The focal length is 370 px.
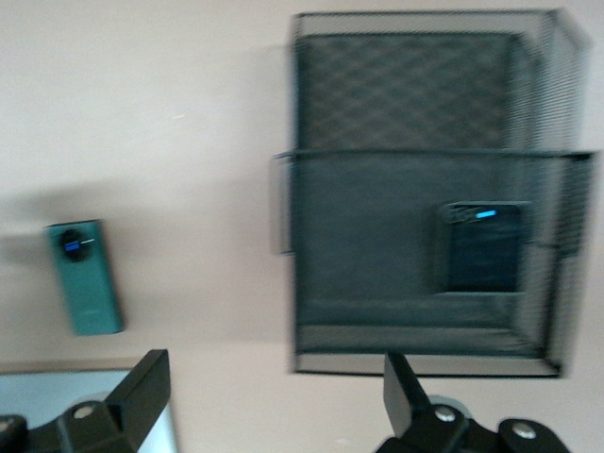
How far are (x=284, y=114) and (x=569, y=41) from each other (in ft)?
0.93

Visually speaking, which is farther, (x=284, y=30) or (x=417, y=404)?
(x=284, y=30)

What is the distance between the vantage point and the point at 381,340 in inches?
14.91

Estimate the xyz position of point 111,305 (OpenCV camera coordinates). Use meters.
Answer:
(-0.257, 0.103, 0.484)

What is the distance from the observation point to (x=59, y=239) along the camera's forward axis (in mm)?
465

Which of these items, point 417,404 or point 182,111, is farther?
point 182,111

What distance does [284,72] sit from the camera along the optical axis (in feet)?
1.40

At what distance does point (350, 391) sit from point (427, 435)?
441mm

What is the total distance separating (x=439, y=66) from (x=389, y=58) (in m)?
0.06

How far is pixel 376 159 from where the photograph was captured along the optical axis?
1.015 feet

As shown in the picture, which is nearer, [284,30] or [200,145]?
[284,30]

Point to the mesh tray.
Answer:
(420, 189)

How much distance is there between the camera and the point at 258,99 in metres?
0.43

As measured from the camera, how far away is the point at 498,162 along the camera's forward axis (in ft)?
1.02

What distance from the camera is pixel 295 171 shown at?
31.6cm

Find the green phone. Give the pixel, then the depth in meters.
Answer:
(85,277), 0.475 meters

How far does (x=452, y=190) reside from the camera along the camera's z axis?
314 millimetres

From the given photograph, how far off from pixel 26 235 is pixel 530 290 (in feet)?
2.02

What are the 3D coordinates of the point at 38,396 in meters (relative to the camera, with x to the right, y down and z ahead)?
(-0.384, 0.244, 0.523)
